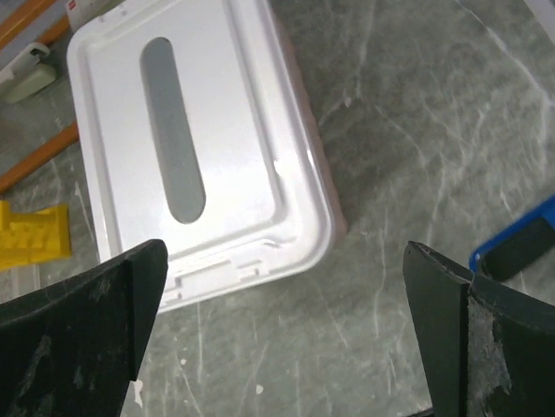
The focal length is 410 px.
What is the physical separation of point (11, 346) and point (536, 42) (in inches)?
17.91

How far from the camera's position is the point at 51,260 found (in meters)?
0.62

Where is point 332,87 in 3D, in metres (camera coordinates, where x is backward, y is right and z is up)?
(-0.452, 0.063, 0.136)

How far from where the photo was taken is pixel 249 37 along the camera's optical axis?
12.53 inches

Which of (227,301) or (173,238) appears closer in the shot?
(173,238)

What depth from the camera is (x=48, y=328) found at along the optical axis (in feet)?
0.29

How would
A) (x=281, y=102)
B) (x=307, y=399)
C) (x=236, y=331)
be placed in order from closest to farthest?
(x=281, y=102) < (x=307, y=399) < (x=236, y=331)

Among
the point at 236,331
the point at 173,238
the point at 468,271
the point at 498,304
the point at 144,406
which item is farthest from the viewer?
the point at 144,406

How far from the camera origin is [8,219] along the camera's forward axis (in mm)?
534

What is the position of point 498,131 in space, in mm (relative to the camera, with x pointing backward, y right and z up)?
(-377, 213, 74)

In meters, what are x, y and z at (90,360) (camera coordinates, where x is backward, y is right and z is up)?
(-0.104, -0.047, -0.038)

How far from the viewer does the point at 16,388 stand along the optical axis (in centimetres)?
7.7

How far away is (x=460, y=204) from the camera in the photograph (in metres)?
0.39

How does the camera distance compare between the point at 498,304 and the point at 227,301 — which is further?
the point at 227,301

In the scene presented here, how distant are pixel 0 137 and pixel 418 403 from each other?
73.9 centimetres

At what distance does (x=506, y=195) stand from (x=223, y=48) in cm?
28.8

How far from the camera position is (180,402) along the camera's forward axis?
50.5 cm

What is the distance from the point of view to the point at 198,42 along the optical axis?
339 millimetres

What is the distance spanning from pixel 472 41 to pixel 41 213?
0.60 m

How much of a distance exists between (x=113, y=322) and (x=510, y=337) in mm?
101

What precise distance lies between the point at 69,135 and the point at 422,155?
48.5 cm

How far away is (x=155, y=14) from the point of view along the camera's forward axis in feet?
1.21

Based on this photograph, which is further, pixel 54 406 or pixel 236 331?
pixel 236 331
